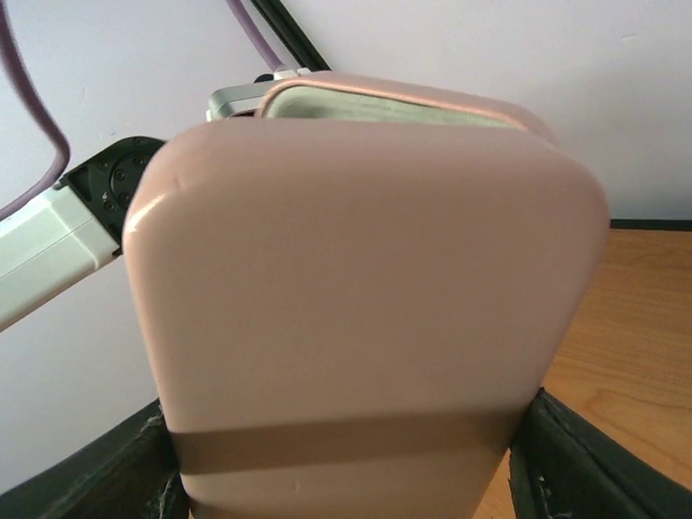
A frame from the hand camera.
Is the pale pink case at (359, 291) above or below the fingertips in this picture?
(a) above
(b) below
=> a
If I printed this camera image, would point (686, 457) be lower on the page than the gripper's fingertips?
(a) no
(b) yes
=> b
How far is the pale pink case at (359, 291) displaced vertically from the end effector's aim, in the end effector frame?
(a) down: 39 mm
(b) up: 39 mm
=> b
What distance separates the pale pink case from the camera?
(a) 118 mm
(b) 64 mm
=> b
